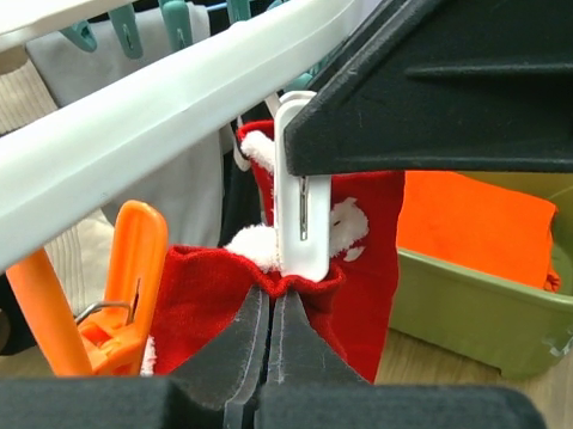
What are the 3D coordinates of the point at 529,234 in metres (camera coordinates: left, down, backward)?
(-0.289, 0.024, -0.547)

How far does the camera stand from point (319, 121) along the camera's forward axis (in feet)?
0.374

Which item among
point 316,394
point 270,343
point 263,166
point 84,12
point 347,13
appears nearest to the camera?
point 316,394

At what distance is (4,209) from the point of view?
61 mm

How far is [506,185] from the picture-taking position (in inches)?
24.31

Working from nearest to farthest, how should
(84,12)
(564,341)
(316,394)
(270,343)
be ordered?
(316,394)
(270,343)
(84,12)
(564,341)

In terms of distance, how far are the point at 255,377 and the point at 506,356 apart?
496 millimetres

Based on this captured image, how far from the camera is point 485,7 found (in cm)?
10.5

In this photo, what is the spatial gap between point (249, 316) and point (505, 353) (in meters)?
0.460

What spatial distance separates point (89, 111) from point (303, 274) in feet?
0.267

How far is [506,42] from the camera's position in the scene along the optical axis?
0.351 feet

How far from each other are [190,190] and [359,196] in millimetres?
376

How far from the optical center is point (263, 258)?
14.6cm

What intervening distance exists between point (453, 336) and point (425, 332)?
3.5cm

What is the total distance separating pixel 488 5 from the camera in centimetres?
10.4

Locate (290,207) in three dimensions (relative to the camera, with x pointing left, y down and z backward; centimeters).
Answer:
(-0.1, -0.2, -12.8)

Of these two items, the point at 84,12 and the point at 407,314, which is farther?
the point at 407,314

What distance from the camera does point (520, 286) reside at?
40.4cm

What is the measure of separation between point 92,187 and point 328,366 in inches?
1.95

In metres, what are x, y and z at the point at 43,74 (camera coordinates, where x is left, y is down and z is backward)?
(0.189, -0.109, -0.372)

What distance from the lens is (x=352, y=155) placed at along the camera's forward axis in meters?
0.118

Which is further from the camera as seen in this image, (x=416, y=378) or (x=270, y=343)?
(x=416, y=378)
